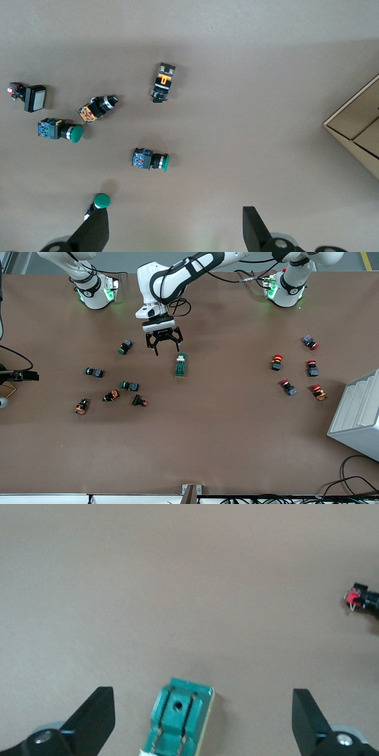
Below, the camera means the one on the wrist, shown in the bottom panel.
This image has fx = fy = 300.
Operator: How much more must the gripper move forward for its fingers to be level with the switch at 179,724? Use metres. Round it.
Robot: 0.09 m
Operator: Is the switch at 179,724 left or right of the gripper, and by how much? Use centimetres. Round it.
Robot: 3 cm to the left
